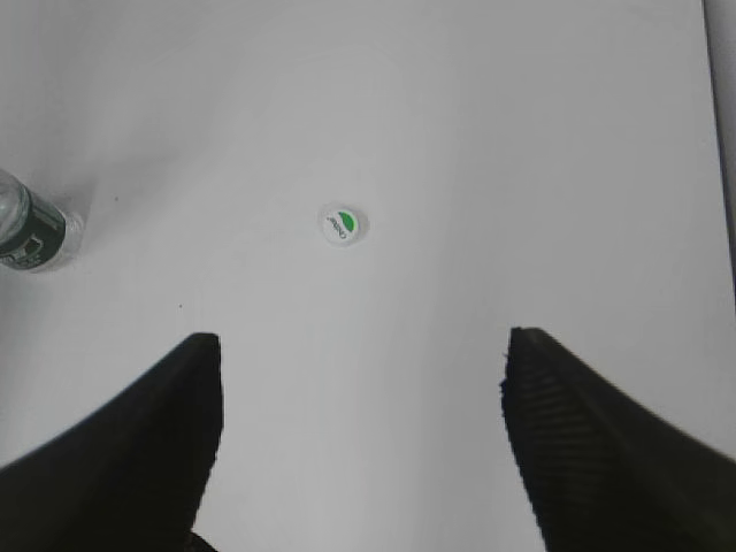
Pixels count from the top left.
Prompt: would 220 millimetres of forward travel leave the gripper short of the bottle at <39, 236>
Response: yes

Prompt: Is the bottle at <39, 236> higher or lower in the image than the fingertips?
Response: higher

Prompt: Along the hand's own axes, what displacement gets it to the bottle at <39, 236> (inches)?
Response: 9.4 inches left, then 3.6 inches down, then 11.9 inches forward

